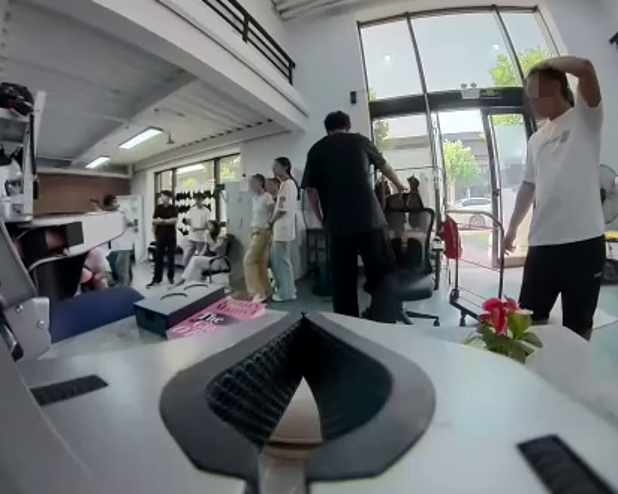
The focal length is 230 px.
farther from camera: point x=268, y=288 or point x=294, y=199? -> point x=268, y=288
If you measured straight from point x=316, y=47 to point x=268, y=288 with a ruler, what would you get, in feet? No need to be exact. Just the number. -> 13
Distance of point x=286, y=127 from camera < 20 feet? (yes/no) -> Yes
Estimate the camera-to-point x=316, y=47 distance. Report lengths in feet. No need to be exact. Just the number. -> 10
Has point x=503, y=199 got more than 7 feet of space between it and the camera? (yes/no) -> Yes
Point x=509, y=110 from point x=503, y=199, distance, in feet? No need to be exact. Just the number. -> 5
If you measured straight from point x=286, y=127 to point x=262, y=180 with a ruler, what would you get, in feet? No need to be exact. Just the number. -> 4
